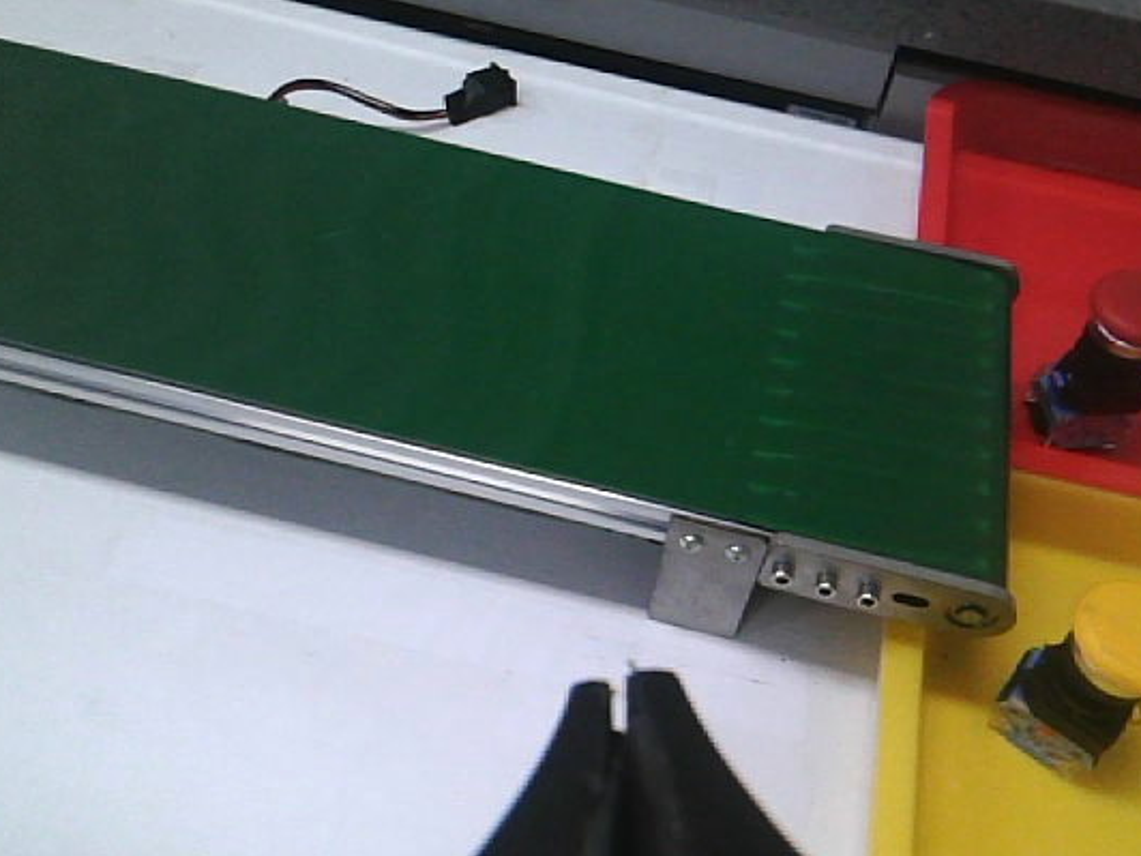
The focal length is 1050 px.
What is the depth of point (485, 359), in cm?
37.1
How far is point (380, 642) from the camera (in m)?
0.383
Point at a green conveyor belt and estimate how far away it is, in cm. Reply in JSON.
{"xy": [691, 357], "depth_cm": 38.0}
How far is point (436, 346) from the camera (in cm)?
37.2
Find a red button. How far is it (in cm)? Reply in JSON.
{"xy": [1139, 307], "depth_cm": 40.0}
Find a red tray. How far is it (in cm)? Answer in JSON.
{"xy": [1073, 189], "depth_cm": 56.0}
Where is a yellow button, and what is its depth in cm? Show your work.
Position in the image: (1139, 646)
Endpoints: (1136, 584), (1136, 696)
Size in the image = 696 - 584 = 112 px
Physical size ≈ 3.5 cm
Depth = focal length · physical size / size in the image = 1050 · 3.5 / 112 = 32.8 cm
